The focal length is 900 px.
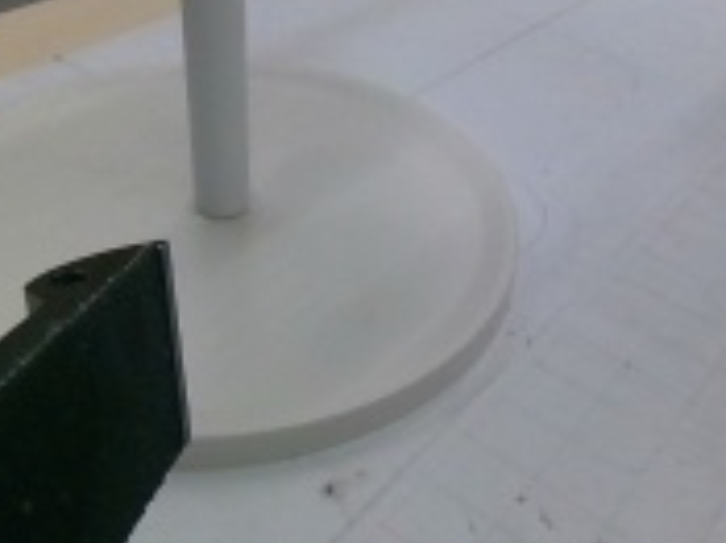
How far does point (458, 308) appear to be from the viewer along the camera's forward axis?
0.961 feet

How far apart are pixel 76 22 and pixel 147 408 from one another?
0.417 metres

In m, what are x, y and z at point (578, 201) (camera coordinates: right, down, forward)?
(0.088, -0.029, 0.359)

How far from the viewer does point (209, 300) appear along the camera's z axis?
29.1 cm

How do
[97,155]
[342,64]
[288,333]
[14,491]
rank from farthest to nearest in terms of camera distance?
[342,64], [97,155], [288,333], [14,491]

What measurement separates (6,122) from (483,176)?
18.2 centimetres

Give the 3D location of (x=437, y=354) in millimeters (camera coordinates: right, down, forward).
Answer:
(24, 25, 277)

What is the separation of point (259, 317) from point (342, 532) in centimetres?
7.5

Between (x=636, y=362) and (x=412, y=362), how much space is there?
7.8 centimetres

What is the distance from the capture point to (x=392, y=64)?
0.435 meters

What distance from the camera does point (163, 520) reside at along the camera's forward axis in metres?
0.244

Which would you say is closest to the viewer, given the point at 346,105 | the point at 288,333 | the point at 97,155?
the point at 288,333

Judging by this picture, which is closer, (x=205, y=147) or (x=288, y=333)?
(x=288, y=333)

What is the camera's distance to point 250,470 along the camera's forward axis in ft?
0.839

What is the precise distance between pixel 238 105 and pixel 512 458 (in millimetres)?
141

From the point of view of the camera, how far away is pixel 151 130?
1.183 ft

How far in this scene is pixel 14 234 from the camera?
0.311 meters

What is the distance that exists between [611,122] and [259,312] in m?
0.208

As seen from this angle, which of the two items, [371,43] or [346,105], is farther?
[371,43]

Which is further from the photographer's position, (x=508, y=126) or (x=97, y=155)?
(x=508, y=126)

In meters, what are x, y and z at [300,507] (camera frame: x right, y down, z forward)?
(-0.016, 0.063, 0.247)

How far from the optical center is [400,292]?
0.974 feet

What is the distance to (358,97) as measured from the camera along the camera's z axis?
39.0 centimetres
